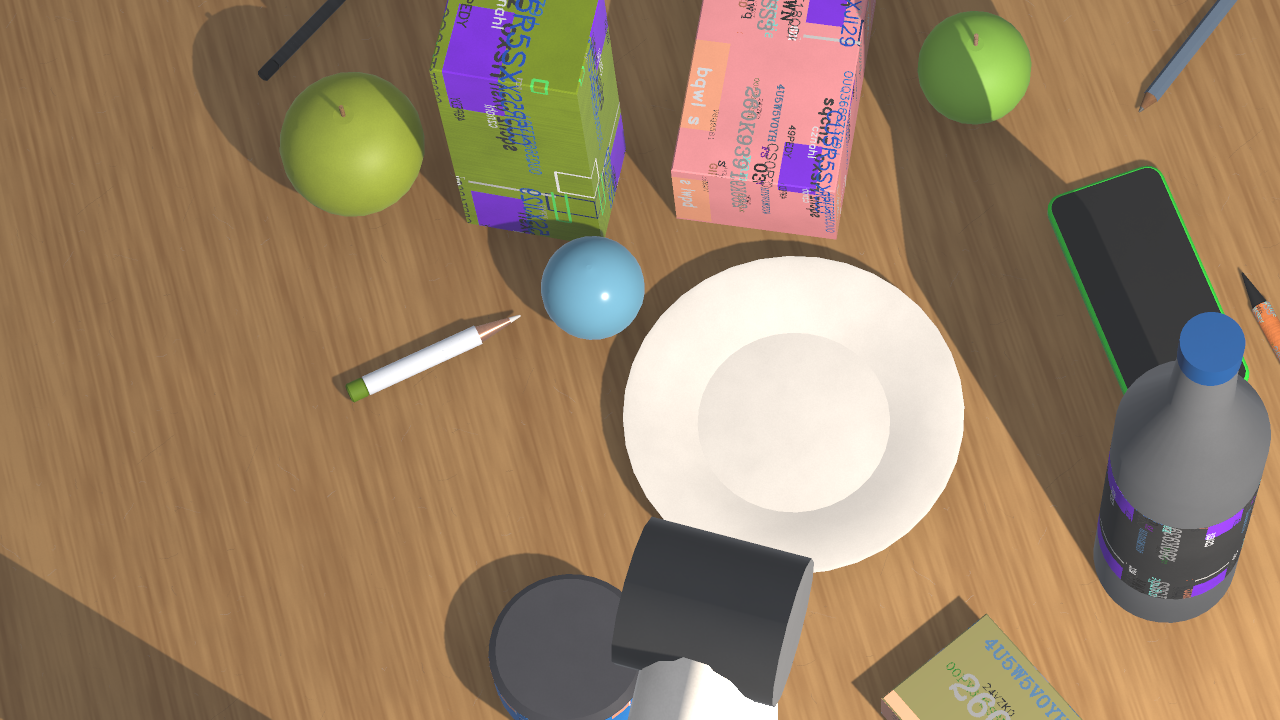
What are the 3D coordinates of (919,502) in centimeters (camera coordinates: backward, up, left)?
(-197.4, -7.6, -15.0)

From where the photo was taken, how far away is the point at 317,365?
2.04m

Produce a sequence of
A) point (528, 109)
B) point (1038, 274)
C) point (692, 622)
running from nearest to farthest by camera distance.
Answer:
point (692, 622)
point (528, 109)
point (1038, 274)

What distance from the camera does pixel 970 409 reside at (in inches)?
79.14

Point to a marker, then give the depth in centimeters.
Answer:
[424, 359], 202.9 centimeters

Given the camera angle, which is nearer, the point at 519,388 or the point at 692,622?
the point at 692,622

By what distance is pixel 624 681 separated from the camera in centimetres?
192.7

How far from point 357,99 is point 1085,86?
0.41m

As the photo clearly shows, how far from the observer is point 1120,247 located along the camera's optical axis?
2032 mm

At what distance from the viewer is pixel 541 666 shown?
1.93m

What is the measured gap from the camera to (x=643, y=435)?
78.70 inches

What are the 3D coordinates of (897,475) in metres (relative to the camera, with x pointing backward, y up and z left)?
(-1.988, -0.062, -0.139)

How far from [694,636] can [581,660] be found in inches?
27.54

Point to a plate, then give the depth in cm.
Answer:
[795,410], 201.2 cm

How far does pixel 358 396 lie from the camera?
2.02 metres

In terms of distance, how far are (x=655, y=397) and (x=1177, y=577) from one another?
0.31 metres

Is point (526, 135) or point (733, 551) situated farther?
point (526, 135)

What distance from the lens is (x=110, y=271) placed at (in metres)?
2.07

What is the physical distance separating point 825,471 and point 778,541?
50 mm
